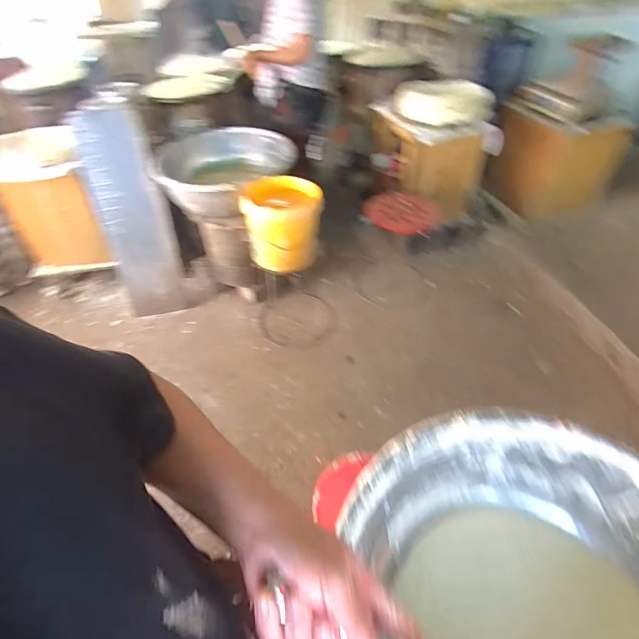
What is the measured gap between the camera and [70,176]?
1521 mm

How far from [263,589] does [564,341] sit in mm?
1804

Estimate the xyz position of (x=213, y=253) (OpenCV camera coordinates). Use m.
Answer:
(-0.509, -0.314, 1.779)

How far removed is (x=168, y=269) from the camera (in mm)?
1814

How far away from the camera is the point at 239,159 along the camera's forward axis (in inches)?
66.38

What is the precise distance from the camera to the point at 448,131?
5.549ft

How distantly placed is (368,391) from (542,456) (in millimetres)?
872

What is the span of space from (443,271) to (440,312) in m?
0.303

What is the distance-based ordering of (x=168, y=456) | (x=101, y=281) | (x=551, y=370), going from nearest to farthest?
(x=168, y=456), (x=551, y=370), (x=101, y=281)

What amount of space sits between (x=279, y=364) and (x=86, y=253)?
3.643ft

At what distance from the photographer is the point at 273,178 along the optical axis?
1.407 m

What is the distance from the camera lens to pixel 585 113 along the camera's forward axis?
1.935 m

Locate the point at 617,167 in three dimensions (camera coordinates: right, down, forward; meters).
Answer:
(1.543, -0.797, 2.086)

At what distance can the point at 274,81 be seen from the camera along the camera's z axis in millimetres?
1742

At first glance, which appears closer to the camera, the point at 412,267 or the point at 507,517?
the point at 507,517

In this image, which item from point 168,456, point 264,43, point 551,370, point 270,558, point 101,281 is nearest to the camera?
point 270,558

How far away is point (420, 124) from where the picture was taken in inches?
69.63

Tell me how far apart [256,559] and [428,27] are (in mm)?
2743

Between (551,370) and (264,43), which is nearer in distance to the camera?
(551,370)

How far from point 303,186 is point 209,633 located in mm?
1342

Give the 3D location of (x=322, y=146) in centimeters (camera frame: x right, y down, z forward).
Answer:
(0.9, -124.7, 272.1)

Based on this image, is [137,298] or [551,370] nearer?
[551,370]

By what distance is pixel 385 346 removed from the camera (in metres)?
1.682
